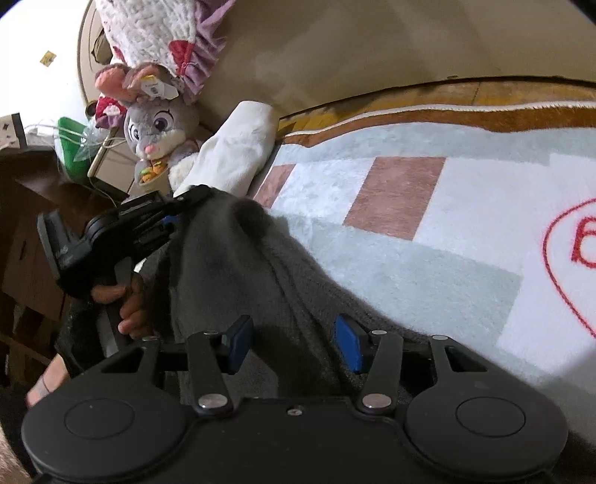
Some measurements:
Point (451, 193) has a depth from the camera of 14.7 cm.
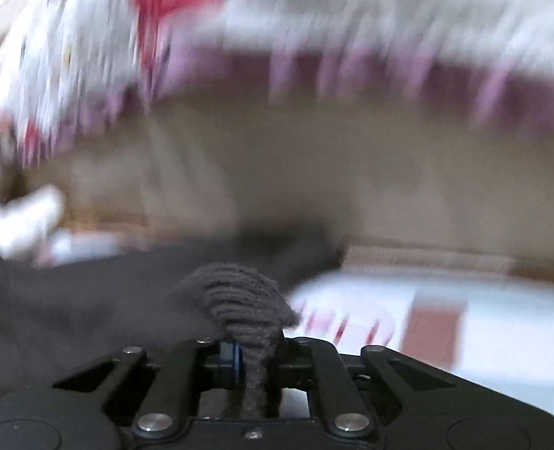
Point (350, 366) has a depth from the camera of 8.6 cm.
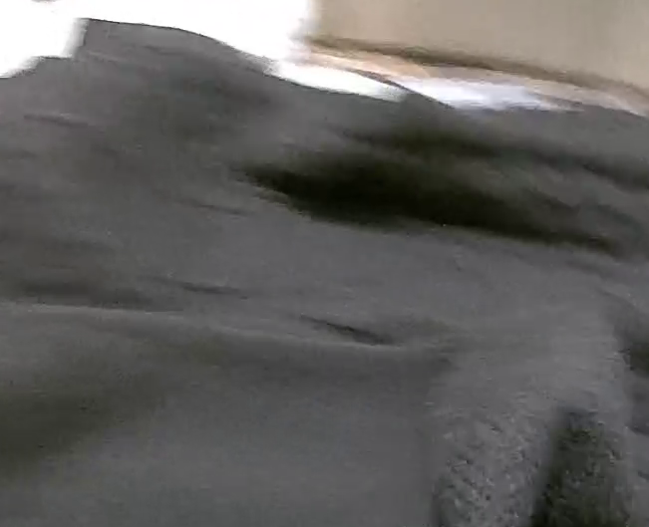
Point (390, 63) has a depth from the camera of 59.6 cm.
